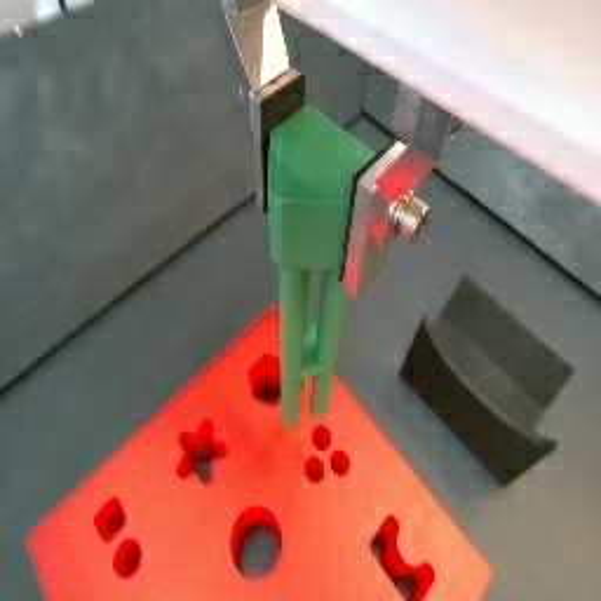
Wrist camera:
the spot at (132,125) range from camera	15.2 inches
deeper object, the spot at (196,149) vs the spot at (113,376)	The spot at (196,149)
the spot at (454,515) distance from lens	12.2 inches
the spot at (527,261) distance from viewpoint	17.5 inches
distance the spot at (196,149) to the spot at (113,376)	8.3 inches
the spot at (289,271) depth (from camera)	6.1 inches
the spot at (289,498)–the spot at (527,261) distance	14.5 inches
